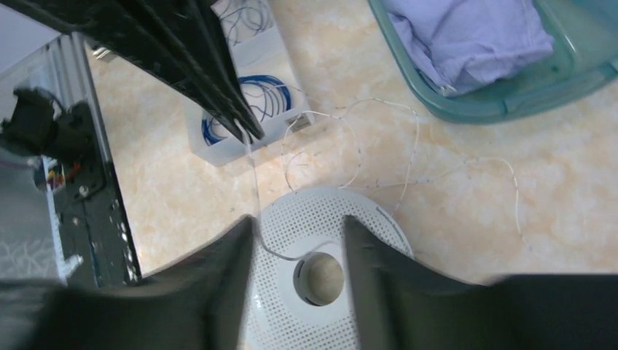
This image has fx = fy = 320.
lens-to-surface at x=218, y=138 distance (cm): 48.0
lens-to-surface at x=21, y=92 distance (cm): 45.4
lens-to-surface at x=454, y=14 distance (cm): 36.8
